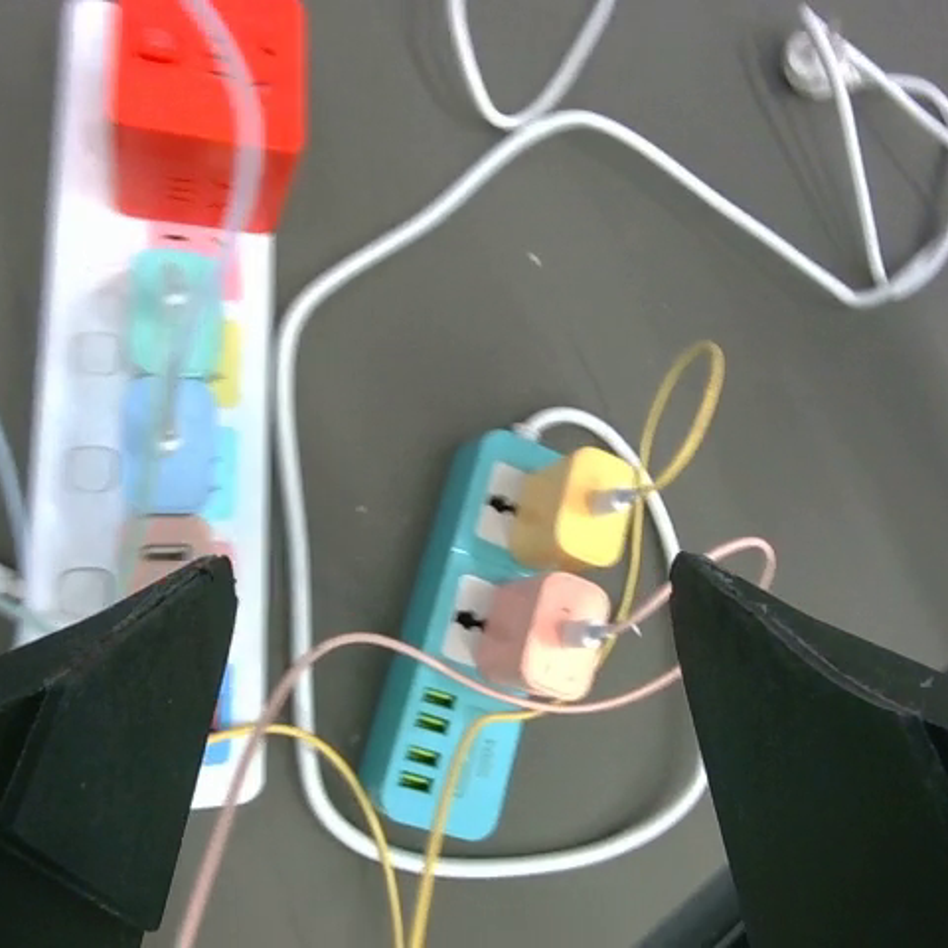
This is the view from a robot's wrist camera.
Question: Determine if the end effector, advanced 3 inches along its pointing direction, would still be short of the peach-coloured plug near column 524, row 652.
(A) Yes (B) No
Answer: B

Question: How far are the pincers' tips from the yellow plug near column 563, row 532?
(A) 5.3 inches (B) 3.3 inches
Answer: A

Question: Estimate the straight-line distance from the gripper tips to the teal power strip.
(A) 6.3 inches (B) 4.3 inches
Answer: A

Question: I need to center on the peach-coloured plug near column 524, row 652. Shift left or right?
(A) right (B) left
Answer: A

